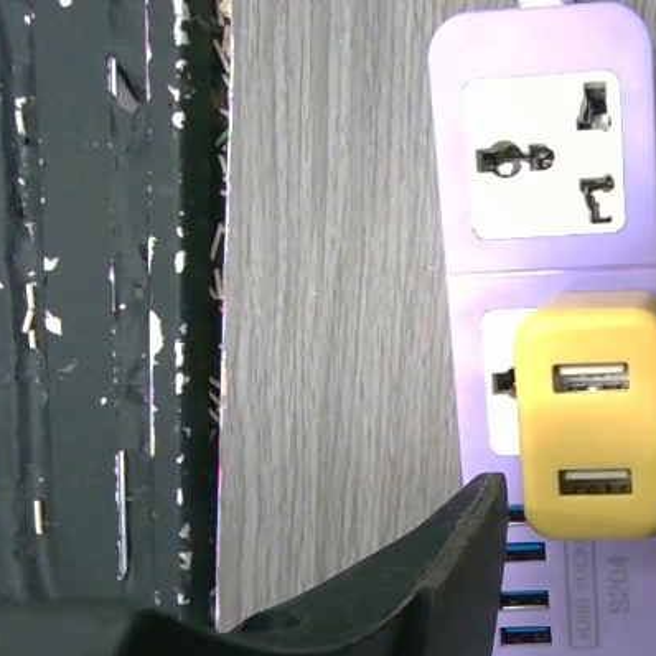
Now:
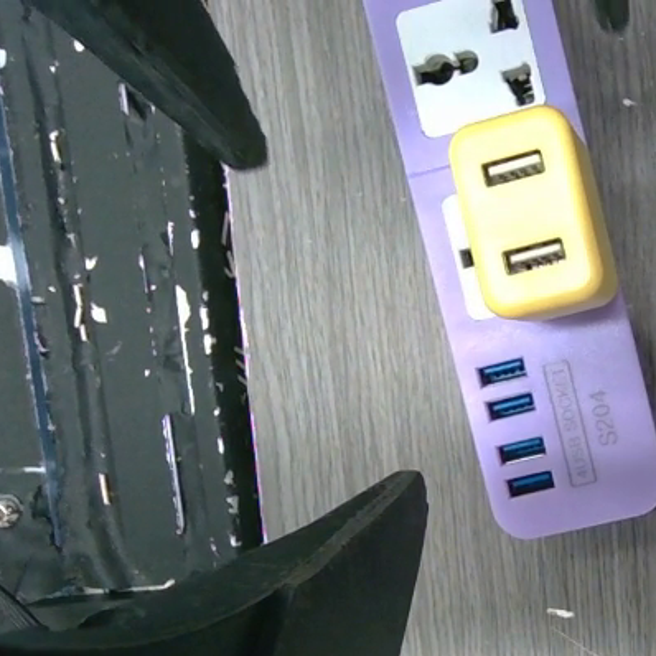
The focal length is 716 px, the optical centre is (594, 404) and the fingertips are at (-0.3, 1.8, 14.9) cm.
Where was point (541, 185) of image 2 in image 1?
[621, 405]
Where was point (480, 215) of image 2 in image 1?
[541, 422]
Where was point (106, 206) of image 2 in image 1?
[76, 201]
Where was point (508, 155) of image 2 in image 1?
[587, 361]
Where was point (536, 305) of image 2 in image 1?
[588, 534]
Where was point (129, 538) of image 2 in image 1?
[61, 575]
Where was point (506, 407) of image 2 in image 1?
[514, 551]
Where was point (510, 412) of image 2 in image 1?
[517, 557]
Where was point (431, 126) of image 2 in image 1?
[484, 226]
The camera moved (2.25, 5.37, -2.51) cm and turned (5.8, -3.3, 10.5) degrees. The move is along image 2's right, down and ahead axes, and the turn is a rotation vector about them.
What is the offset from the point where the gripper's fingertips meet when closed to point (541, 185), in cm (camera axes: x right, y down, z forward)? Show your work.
Same point in image 1: (621, 405)
Lens distortion: small
With the camera's turn undone = (621, 405) rotated by (-5.8, 3.3, -10.5) degrees = (669, 469)
Disparity in y = 469 − 185 = 284 px
Pixels from centre = 469 − 404 = 65 px
Depth = (focal length × move down − pixels from centre × move ahead) / disparity = (716 × 5.37 − 65 × (-2.51)) / 284 = (3844.92 − (-163.15)) / 284 = 4008.07 / 284 = 14.1 cm
Right of the camera = (x − centre x) × depth / focal length = (541 − 594) × 14.1 / 716 = -1.0 cm
Down from the camera = (y − centre y) × depth / focal length = (185 − 404) × 14.1 / 716 = -4.3 cm
Offset = (right, down, depth) − fingertips = (-1.0, -4.3, 14.1) − (-0.3, 1.8, 14.9) = (-0.7, -6.1, -0.8) cm
Between the fingers? no
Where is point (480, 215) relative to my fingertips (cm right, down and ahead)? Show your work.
Same point in image 1: (541, 422)
Lens distortion: small
With the camera's turn undone = (541, 422) rotated by (-5.8, 3.3, -10.5) degrees = (593, 500)
Disparity in y = 500 − 215 = 285 px
Pixels from centre = 500 − 404 = 96 px
Depth = (focal length × move down − pixels from centre × move ahead) / disparity = (716 × 5.37 − 96 × (-2.51)) / 285 = (3844.92 − (-240.96)) / 285 = 4085.88 / 285 = 14.3 cm
Right of the camera = (x − centre x) × depth / focal length = (480 − 594) × 14.3 / 716 = -2.3 cm
Down from the camera = (y − centre y) × depth / focal length = (215 − 404) × 14.3 / 716 = -3.8 cm
Offset = (right, down, depth) − fingertips = (-2.3, -3.8, 14.3) − (-0.3, 1.8, 14.9) = (-2.0, -5.6, -0.6) cm
Between the fingers? no
